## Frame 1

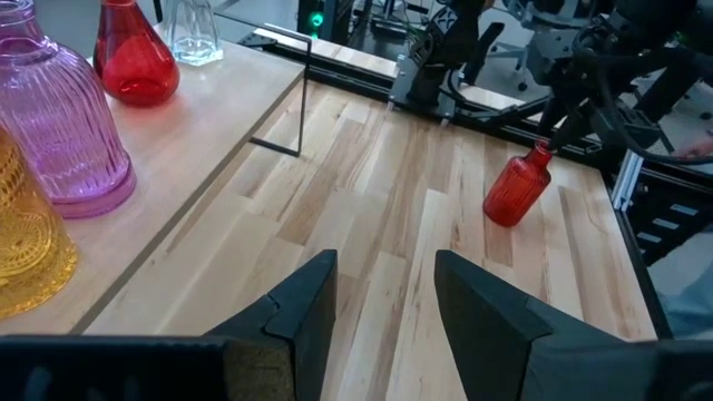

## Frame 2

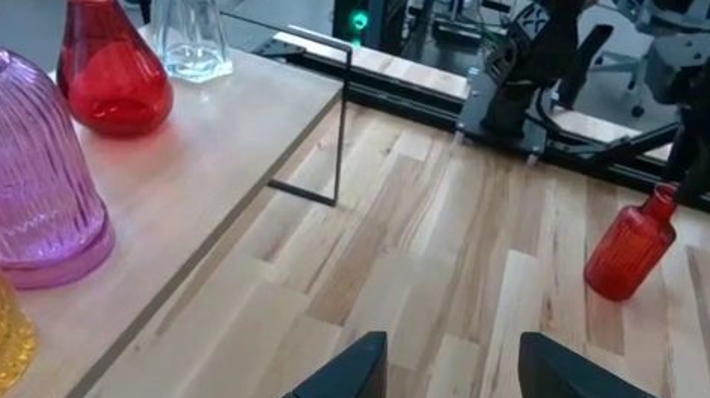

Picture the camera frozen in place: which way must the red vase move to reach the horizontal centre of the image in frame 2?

Left.

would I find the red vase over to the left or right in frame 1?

Right.

